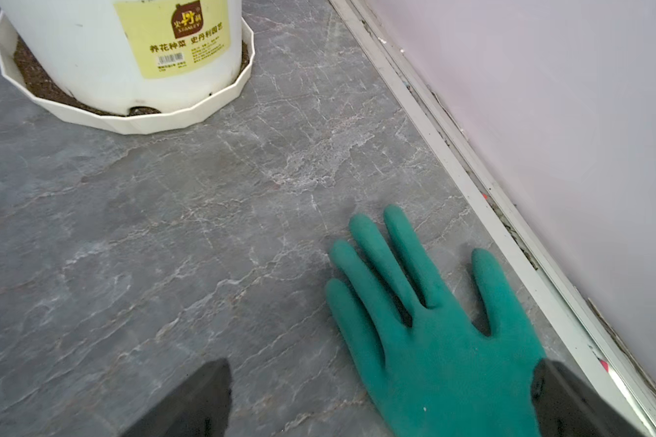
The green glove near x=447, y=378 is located 10.6 centimetres from the end effector's fingertips.
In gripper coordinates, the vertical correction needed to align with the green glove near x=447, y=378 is 7.8 centimetres down.
